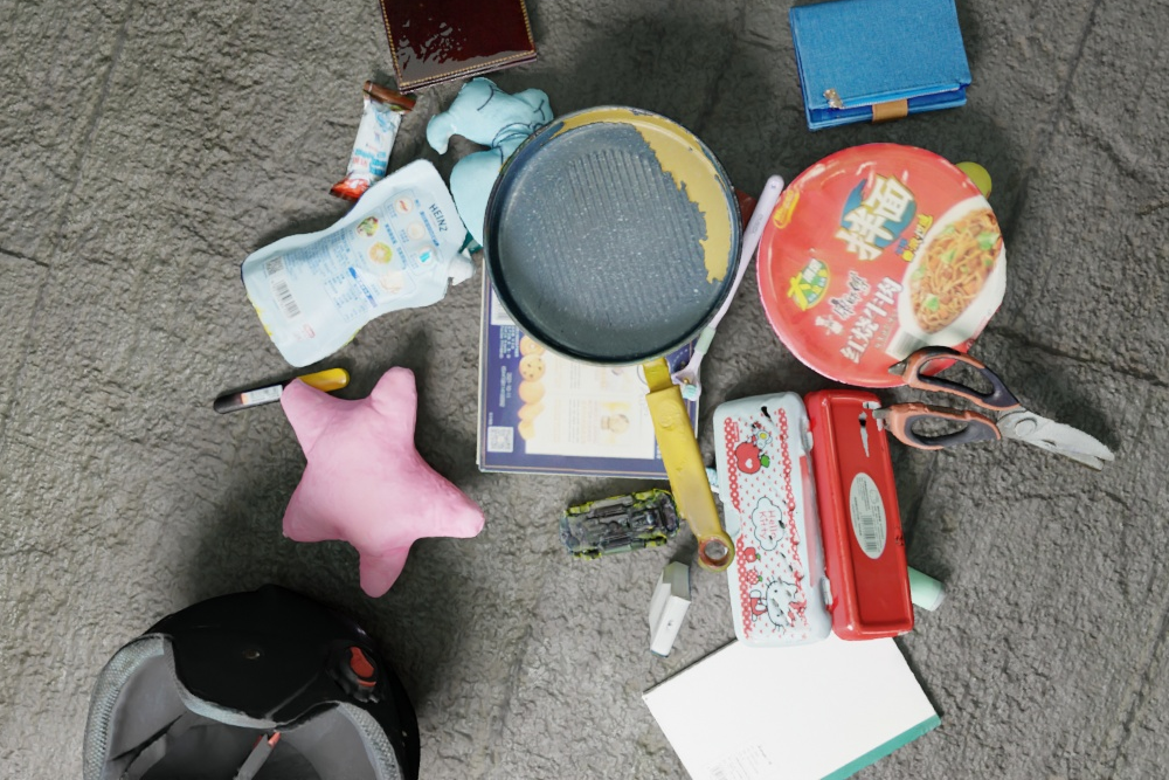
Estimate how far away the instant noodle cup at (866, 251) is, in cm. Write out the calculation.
Edges: (756, 265), (1006, 265)
Actual size ≈ 20.3 cm
Apparent size = 1006 − 756 = 250 px
Focal length ≈ 1070 px
Depth = focal length × actual size ÷ apparent size = 1070 × 20.3 ÷ 250 = 86.9 cm
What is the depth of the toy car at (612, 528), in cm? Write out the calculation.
Edges: (560, 536), (677, 512)
Actual size ≈ 10.1 cm
Apparent size = √((677 − 560)² + (536 − 512)²) = 119 px
Depth = focal length × actual size ÷ apparent size = 1070 × 10.1 ÷ 119 = 90.8 cm
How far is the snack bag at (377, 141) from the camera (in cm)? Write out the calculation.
Edges: (391, 88), (346, 200)
Actual size ≈ 10.2 cm
Apparent size = √((391 − 346)² + (200 − 88)²) = 121 px
Depth = focal length × actual size ÷ apparent size = 1070 × 10.2 ÷ 121 = 90.2 cm
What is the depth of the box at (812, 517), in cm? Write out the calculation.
Edges: (816, 391), (815, 641)
Actual size ≈ 20.1 cm
Apparent size = √((816 − 815)² + (641 − 391)²) = 250 px
Depth = focal length × actual size ÷ apparent size = 1070 × 20.1 ÷ 250 = 86.0 cm
